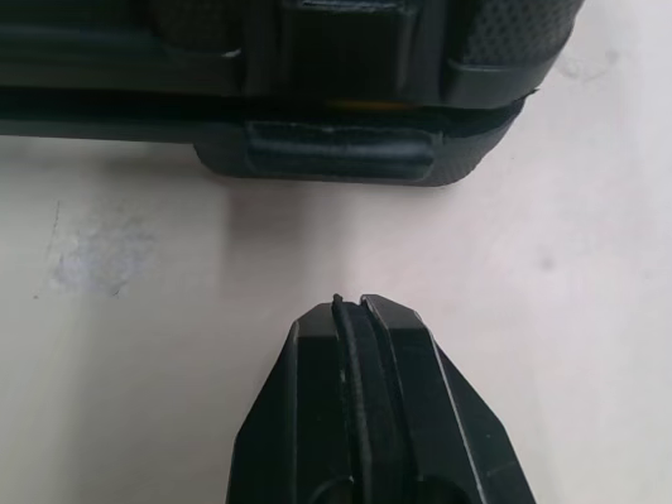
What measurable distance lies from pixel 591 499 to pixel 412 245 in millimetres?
69

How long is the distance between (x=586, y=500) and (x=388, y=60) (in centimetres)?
10.2

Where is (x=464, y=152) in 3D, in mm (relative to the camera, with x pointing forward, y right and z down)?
(98, 25, -20)

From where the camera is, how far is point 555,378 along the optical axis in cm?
11.5

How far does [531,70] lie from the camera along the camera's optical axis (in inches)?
2.85

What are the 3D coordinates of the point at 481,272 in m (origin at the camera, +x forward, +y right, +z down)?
(0.123, 0.036, 0.005)

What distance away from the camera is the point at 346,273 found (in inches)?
4.73

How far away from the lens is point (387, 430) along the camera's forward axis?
2.43 inches

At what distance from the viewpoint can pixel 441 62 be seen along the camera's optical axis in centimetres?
7.0

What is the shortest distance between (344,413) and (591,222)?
0.317ft

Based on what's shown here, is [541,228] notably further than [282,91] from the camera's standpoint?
Yes

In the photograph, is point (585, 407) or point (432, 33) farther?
point (585, 407)

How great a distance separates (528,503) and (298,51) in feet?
0.207

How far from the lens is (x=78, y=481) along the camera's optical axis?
0.103m

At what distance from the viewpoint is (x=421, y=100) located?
76 millimetres

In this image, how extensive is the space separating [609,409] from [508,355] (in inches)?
1.01

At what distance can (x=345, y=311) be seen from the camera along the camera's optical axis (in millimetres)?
80

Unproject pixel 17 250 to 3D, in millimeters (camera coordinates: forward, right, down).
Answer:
(118, -78, 0)

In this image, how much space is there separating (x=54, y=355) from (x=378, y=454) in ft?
0.287

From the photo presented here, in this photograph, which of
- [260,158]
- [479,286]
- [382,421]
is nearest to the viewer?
[382,421]

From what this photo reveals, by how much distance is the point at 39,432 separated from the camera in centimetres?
10.6

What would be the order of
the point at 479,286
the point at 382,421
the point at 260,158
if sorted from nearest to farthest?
the point at 382,421 → the point at 260,158 → the point at 479,286

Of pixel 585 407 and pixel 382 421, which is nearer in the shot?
pixel 382 421
